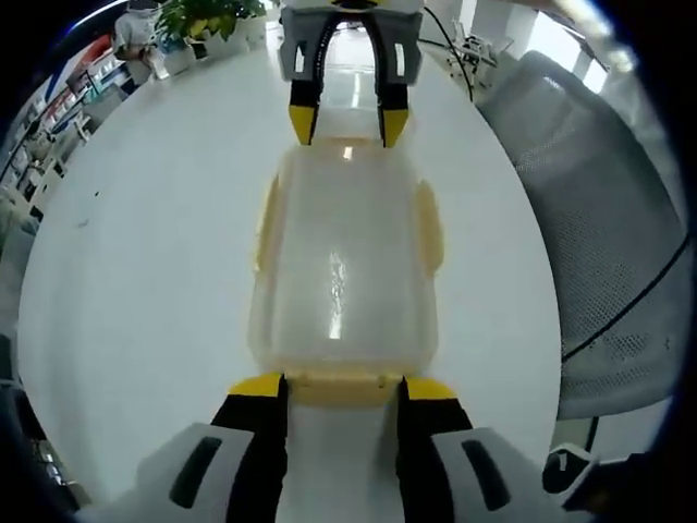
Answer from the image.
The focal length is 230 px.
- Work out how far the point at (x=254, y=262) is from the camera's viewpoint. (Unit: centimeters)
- 14.9 cm
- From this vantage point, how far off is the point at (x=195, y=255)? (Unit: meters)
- 0.151 m
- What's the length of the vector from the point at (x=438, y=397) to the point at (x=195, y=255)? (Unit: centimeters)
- 18.2 cm
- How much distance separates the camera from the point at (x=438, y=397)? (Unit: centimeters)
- 8.1 cm
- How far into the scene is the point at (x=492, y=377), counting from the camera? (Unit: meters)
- 0.123 m
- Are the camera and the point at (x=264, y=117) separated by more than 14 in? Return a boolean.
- false
